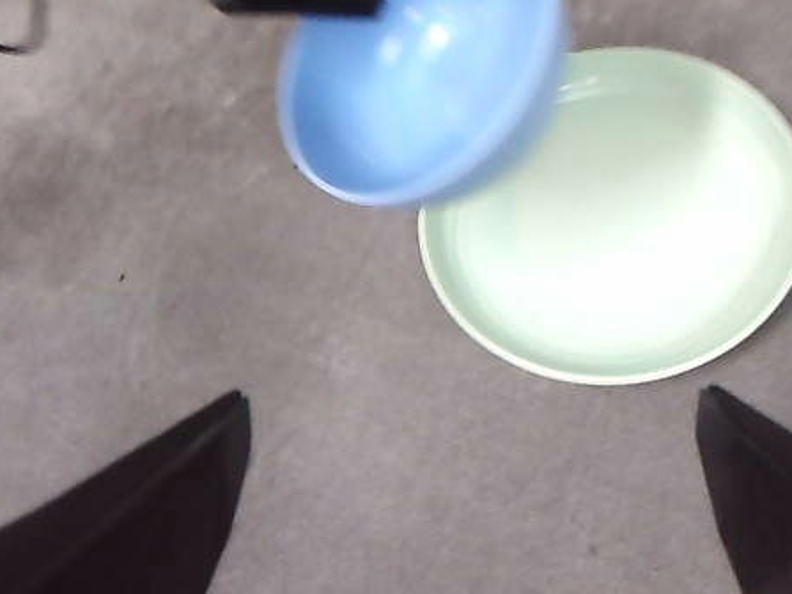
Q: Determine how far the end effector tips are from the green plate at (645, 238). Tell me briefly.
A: Looks like 31.7 cm.
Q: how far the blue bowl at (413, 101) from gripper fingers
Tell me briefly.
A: That's about 29.4 cm.
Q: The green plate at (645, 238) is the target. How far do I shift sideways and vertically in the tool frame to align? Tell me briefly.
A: Go 9.2 cm right and 9.0 cm down.
